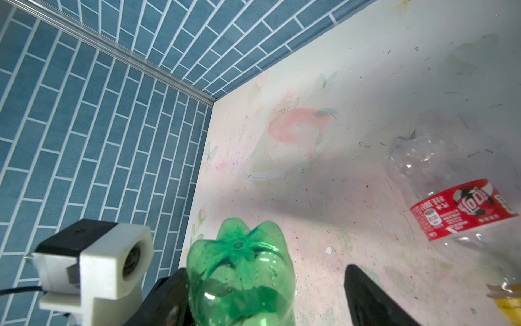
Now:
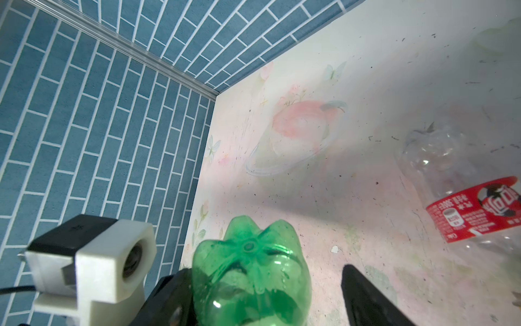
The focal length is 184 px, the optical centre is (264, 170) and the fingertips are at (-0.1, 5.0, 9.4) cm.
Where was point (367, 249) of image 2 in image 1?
[359, 249]
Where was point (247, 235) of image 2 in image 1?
[237, 234]
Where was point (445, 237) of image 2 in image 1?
[427, 236]
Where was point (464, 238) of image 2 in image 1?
[443, 236]
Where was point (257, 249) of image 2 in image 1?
[245, 247]
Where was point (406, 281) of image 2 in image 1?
[395, 279]
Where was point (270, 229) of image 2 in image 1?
[258, 229]
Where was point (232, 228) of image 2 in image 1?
[223, 229]
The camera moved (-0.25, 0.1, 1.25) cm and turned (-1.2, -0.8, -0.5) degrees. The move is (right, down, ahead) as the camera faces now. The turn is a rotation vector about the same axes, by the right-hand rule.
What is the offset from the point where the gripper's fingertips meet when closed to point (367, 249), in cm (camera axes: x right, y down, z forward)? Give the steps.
In image 1: (359, 249)
Lens distortion: small
Corrected for the turn = (359, 249) rotated by (1.2, 0.8, 0.5) degrees = (361, 246)
Parallax in x = 361 - 367 = -6 px, too small to triangulate
Estimated depth ≈ 24.0 cm
Right of the camera ≈ 13.4 cm
Down from the camera ≈ 9.6 cm
From the fingertips = (right, down, depth) - fingertips = (13.4, 9.6, 24.0) - (-0.1, 5.0, 9.4) = (13.5, 4.6, 14.6) cm
Between the fingers? no
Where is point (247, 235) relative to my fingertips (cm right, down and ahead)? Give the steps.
In image 1: (237, 234)
Lens distortion: small
Corrected for the turn = (237, 234) rotated by (1.2, 0.8, 0.5) degrees = (239, 229)
Parallax in x = 239 - 247 = -8 px, too small to triangulate
Estimated depth ≈ 9.9 cm
Right of the camera ≈ -0.9 cm
Down from the camera ≈ 3.2 cm
From the fingertips = (right, down, depth) - fingertips = (-0.9, 3.2, 9.9) - (-0.1, 5.0, 9.4) = (-0.8, -1.8, 0.5) cm
Between the fingers? maybe
